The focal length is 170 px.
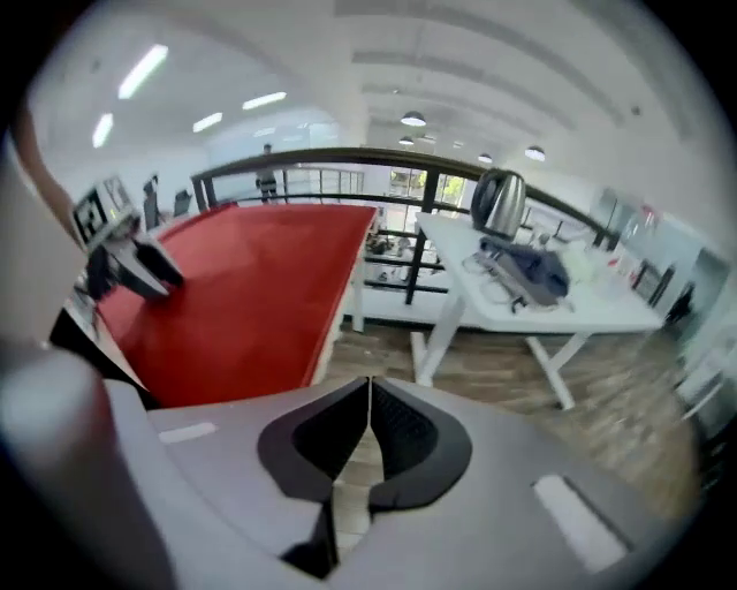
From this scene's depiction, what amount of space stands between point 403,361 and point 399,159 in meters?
1.051

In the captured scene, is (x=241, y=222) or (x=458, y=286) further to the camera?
(x=241, y=222)

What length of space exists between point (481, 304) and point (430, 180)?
0.799m

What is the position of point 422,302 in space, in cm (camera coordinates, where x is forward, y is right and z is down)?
(123.8, 37.3, 7.0)

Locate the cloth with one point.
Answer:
(252, 288)

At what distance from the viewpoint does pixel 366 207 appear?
0.704 metres

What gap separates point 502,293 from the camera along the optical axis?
21.1 centimetres

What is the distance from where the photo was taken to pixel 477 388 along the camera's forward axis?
80.6cm

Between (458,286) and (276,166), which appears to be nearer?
(458,286)

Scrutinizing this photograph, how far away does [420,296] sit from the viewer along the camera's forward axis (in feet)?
4.196

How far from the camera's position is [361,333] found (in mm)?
1101

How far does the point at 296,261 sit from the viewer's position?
0.303 metres

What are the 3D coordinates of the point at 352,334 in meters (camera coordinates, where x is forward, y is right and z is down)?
(1.094, -0.115, 0.269)

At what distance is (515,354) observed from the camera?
38.02 inches

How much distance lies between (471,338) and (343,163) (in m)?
1.310

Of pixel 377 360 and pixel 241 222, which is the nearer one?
pixel 241 222

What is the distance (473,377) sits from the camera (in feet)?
2.824

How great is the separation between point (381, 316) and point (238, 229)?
2.999 ft
